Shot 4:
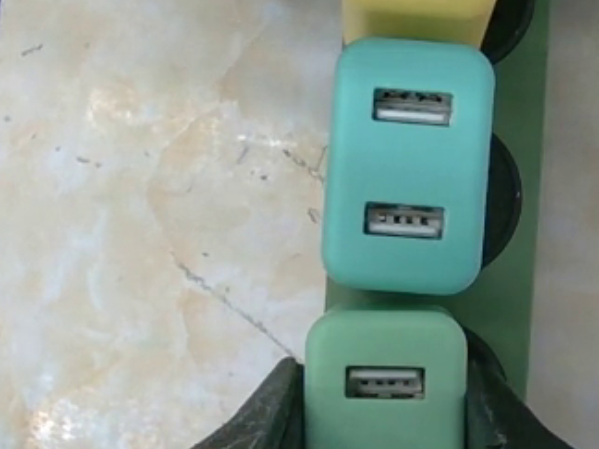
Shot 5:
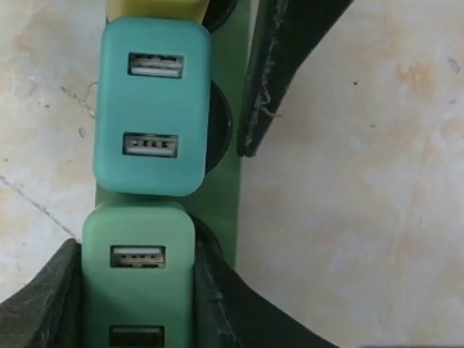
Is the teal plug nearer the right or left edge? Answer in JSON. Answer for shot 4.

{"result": "right"}

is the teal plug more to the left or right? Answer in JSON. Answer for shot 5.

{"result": "left"}

